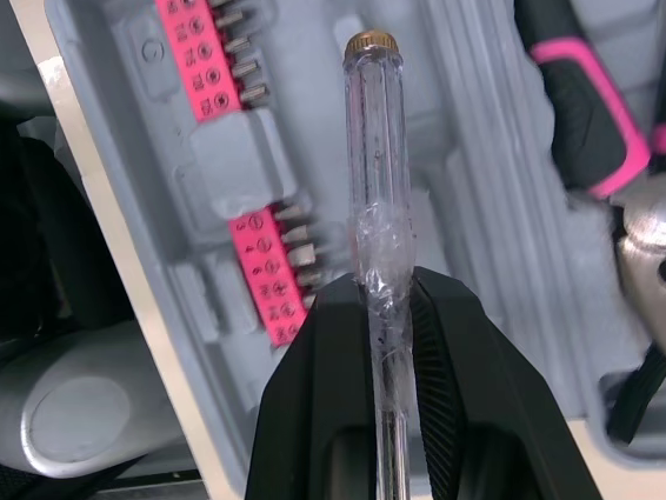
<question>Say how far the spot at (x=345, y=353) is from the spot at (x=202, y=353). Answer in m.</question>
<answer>0.119 metres.</answer>
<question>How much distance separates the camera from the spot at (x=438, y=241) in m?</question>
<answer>0.146 metres.</answer>
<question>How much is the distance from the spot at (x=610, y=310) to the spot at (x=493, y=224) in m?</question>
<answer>0.046 metres.</answer>
